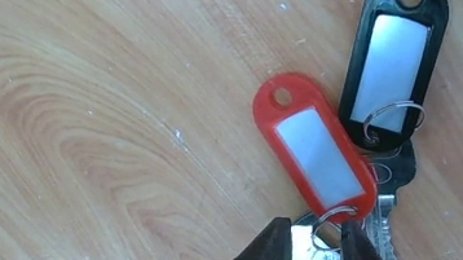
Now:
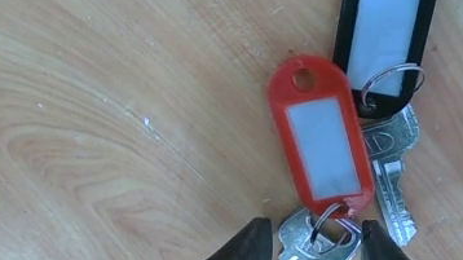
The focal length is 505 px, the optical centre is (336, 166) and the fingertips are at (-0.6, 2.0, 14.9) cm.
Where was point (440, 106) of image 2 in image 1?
[448, 143]
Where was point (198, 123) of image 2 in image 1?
[222, 139]
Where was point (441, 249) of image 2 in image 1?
out of view
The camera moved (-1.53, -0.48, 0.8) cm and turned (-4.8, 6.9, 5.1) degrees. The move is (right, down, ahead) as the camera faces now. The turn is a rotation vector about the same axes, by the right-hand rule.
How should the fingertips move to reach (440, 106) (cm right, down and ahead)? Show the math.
In image 1: (448, 143)
Lens distortion: small
Corrected for the turn = (448, 143) rotated by (4.8, -6.9, -5.1) degrees = (382, 94)
Shift in x = 382 - 440 = -58 px
Pixels from centre = 382 - 336 = 46 px
Depth = (focal length * move right - pixels from centre * move ahead) / shift = (505 * (-1.53) - 46 * 0.8) / (-58) = (-772.65 - 36.8) / (-58) = -809.45 / (-58) = 14.0 cm
Right of the camera = (x - centre x) * depth / focal length = (440 - 336) * 14.0 / 505 = 2.9 cm
Down from the camera = (y - centre y) * depth / focal length = (106 - 166) * 14.0 / 505 = -1.7 cm
From the fingertips = (right, down, depth) - fingertips = (2.9, -1.7, 14.0) - (-0.6, 2.0, 14.9) = (3.5, -3.7, -0.9) cm
If I closed now, would that point be between the fingertips? no
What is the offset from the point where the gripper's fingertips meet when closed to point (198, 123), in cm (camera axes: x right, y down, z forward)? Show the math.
In image 1: (222, 139)
Lens distortion: small
Corrected for the turn = (222, 139) rotated by (4.8, -6.9, -5.1) degrees = (151, 108)
Shift in x = 151 - 198 = -47 px
Pixels from centre = 151 - 336 = -185 px
Depth = (focal length * move right - pixels from centre * move ahead) / shift = (505 * (-1.53) - (-185) * 0.8) / (-47) = (-772.65 - (-148)) / (-47) = -624.65 / (-47) = 13.3 cm
Right of the camera = (x - centre x) * depth / focal length = (198 - 336) * 13.3 / 505 = -3.6 cm
Down from the camera = (y - centre y) * depth / focal length = (123 - 166) * 13.3 / 505 = -1.1 cm
From the fingertips = (right, down, depth) - fingertips = (-3.6, -1.1, 13.3) - (-0.6, 2.0, 14.9) = (-3.0, -3.1, -1.6) cm
If I closed now, would that point be between the fingertips? no
